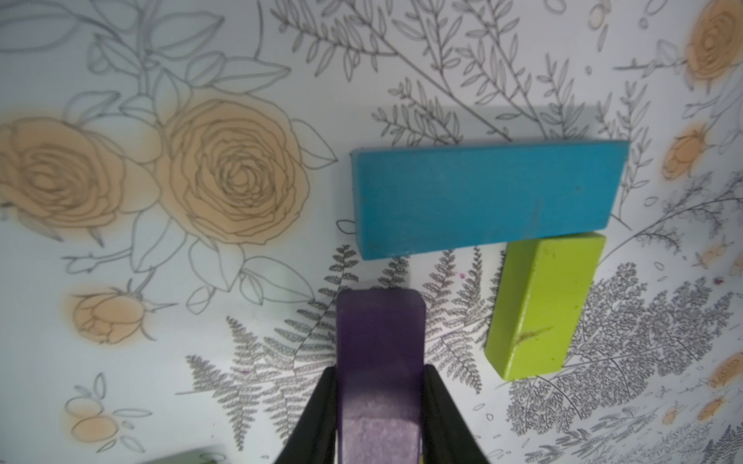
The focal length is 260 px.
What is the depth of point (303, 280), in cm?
9.0
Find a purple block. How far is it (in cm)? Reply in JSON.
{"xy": [380, 316], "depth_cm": 8.1}
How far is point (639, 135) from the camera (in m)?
0.101
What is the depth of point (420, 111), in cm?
8.0
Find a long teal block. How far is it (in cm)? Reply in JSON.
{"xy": [450, 197], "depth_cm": 7.6}
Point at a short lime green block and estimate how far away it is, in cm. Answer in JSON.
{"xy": [548, 266], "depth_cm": 9.3}
